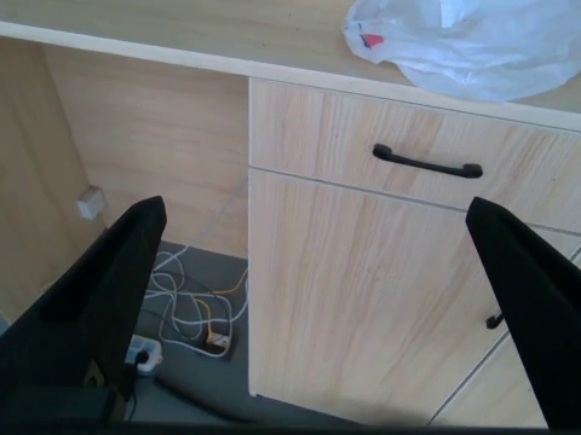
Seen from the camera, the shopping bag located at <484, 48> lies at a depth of 36.5 centimeters.
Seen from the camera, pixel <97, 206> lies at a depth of 130.6 centimeters.
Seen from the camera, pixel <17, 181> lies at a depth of 102.9 centimeters.
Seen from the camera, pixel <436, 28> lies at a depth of 33.9 centimeters.
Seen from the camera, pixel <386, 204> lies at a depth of 52.0 centimeters.
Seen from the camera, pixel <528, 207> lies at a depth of 47.6 centimeters.
